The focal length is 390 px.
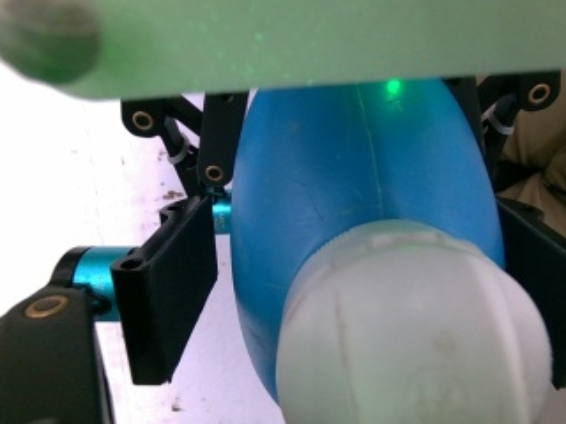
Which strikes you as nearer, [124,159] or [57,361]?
[57,361]

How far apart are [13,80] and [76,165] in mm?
81

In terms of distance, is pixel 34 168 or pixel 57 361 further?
pixel 34 168

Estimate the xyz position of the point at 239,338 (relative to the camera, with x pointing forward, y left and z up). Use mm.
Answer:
(323, 36, -106)

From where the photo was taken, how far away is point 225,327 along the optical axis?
324 millimetres

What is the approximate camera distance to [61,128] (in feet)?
1.04

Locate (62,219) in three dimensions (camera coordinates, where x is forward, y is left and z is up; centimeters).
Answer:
(32.4, 17.8, -0.6)

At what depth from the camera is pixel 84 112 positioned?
31.4 centimetres

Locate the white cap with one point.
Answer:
(411,333)

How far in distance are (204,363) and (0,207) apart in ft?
0.68

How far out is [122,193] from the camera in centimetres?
31.8

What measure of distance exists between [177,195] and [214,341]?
0.412 ft

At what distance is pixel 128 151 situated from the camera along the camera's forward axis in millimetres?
315

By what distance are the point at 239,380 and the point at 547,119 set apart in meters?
0.43

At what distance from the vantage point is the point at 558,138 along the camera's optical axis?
16.59 inches

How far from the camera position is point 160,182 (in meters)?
0.32

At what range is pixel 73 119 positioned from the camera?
0.32 metres
